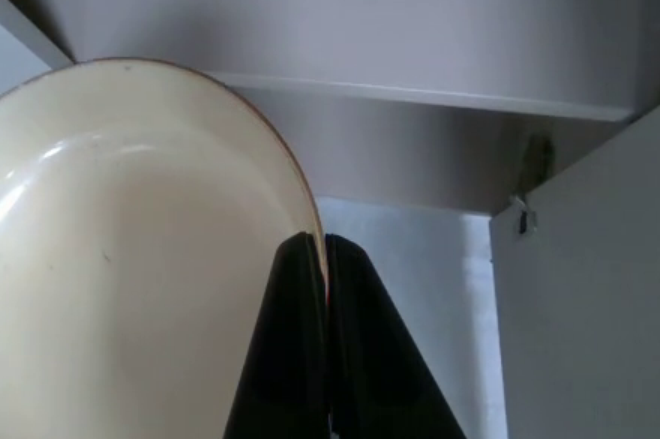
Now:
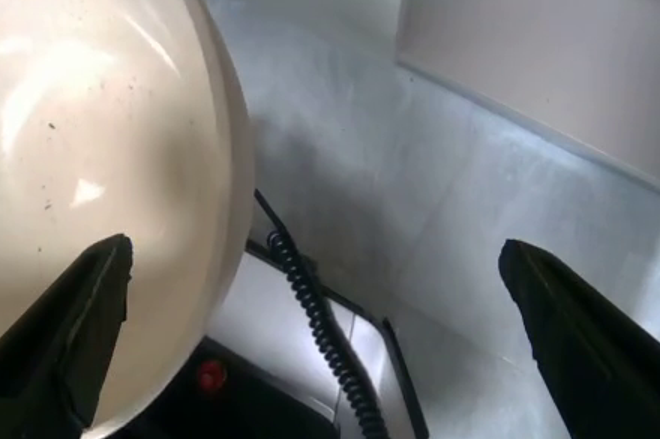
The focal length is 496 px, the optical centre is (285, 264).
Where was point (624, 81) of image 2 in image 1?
[364, 156]
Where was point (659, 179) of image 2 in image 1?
[420, 217]
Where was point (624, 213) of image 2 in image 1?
[427, 245]
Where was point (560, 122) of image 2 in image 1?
[332, 199]
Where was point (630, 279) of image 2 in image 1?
[455, 295]
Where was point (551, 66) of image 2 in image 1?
[308, 162]
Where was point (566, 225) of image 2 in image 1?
[388, 270]
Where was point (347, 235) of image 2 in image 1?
hidden
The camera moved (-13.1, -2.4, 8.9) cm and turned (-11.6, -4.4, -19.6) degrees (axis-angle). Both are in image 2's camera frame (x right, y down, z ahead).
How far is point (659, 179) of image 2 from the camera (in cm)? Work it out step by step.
Same point in image 1: (420, 217)
Lens distortion: small
With the camera's turn undone = (420, 217) rotated by (11.6, 4.4, 19.6) degrees = (492, 170)
Shift in x = 492 − 659 = -167 px
Pixels from centre = 492 − 285 = 207 px
Depth = (focal length × move right − pixels from centre × move ahead) ÷ shift = (496 × (-13.1) − 207 × 8.9) ÷ (-167) = (-6497.6 − 1842.3) ÷ (-167) = -8339.9 ÷ (-167) = 49.9 cm
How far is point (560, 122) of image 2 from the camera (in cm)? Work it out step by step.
Same point in image 1: (332, 199)
Lens distortion: small
With the camera's turn undone = (332, 199) rotated by (11.6, 4.4, 19.6) degrees = (411, 121)
Shift in x = 411 − 560 = -149 px
Pixels from centre = 411 − 285 = 126 px
Depth = (focal length × move right − pixels from centre × move ahead) ÷ shift = (496 × (-13.1) − 126 × 8.9) ÷ (-149) = (-6497.6 − 1121.4) ÷ (-149) = -7619 ÷ (-149) = 51.1 cm
